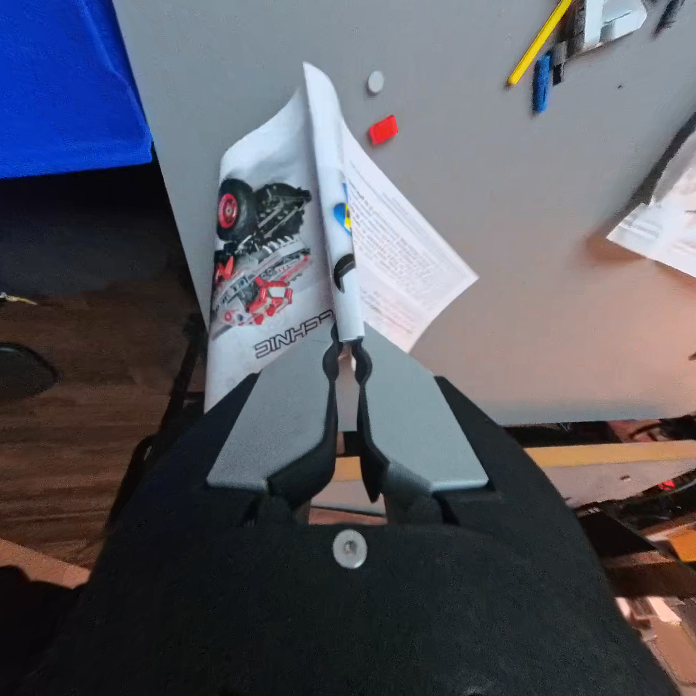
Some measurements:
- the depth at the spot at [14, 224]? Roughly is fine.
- 11 inches
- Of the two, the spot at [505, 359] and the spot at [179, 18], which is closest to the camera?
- the spot at [179, 18]
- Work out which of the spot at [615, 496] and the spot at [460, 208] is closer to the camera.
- the spot at [460, 208]
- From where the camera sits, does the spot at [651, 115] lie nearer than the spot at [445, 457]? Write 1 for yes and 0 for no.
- 0
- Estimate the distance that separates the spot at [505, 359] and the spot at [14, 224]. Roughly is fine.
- 20 inches
